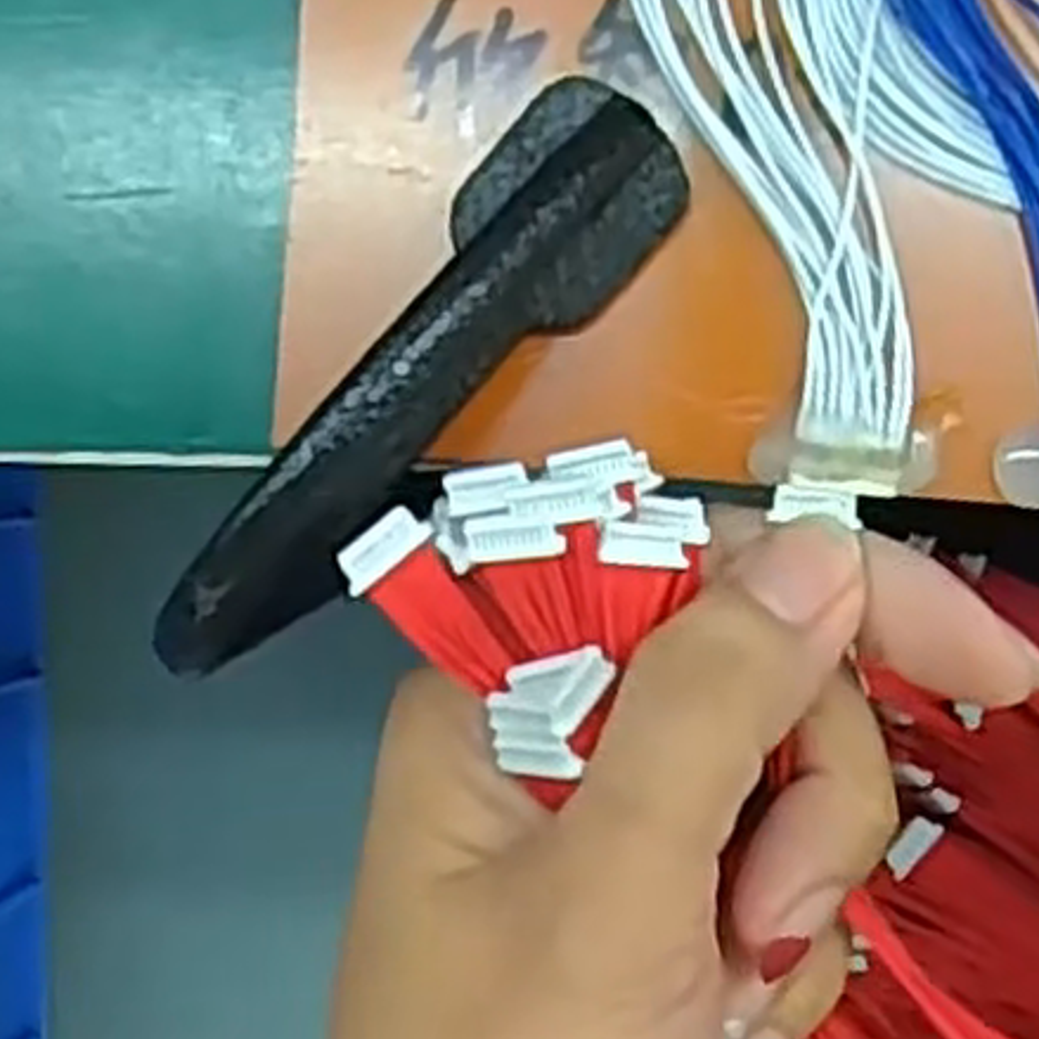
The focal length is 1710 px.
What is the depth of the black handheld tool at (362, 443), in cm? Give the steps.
Opposite edges: (647, 114), (172, 674)
Physical size across the view ≈ 9.6 cm
Apparent size = √((647 − 172)² + (674 − 114)²) = 734 px
Distance = focal length × physical size / apparent size = 1710 × 9.6 / 734 = 22.4 cm
